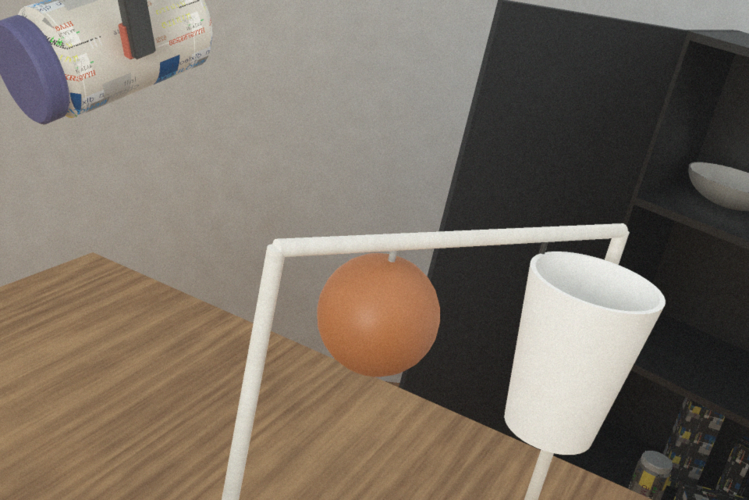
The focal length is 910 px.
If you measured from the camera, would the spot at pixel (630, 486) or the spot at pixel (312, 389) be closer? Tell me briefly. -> It looks like the spot at pixel (312, 389) is nearer.
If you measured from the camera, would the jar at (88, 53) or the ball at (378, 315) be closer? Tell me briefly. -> It looks like the ball is nearer.
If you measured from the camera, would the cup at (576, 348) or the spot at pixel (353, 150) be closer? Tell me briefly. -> It looks like the cup at (576, 348) is nearer.
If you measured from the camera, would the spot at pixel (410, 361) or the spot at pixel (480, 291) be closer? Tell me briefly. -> It looks like the spot at pixel (410, 361) is nearer.
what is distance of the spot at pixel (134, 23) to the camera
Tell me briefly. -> 53.5 centimeters, roughly.
